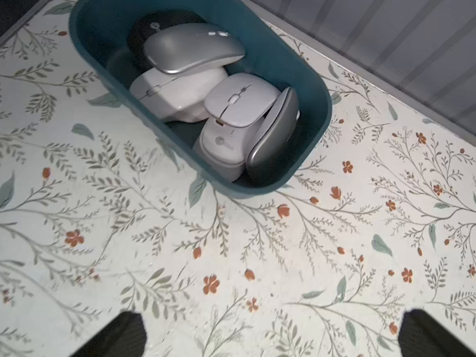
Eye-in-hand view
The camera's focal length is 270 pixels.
The span of the silver mouse from edge to edge is 5.3 cm.
The silver mouse sits 28.1 cm from the camera.
The estimated length of the silver mouse is 10.2 cm.
Relative to the camera, the storage box sits at a depth of 31.8 cm.
